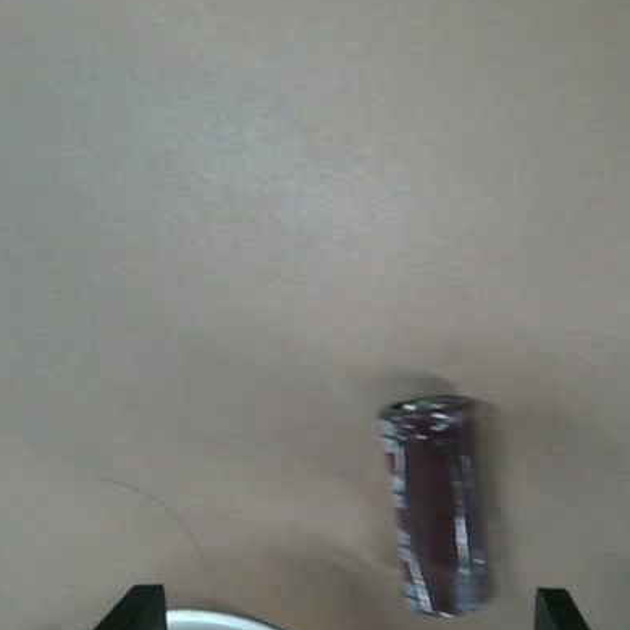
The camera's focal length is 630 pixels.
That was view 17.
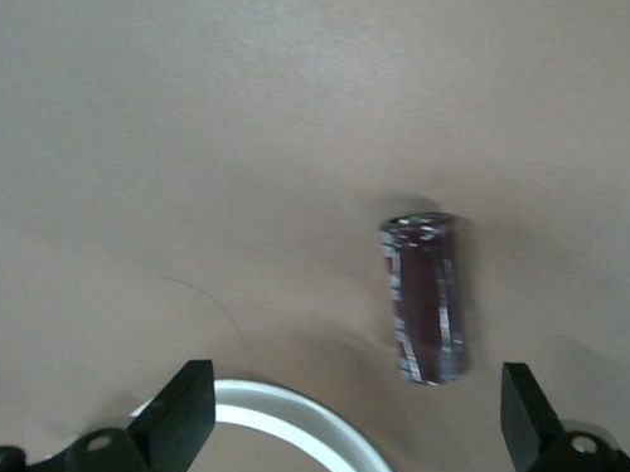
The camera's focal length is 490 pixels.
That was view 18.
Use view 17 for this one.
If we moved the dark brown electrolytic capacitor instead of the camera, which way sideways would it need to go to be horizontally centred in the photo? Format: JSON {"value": "left"}
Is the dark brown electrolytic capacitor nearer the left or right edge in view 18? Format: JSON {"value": "right"}
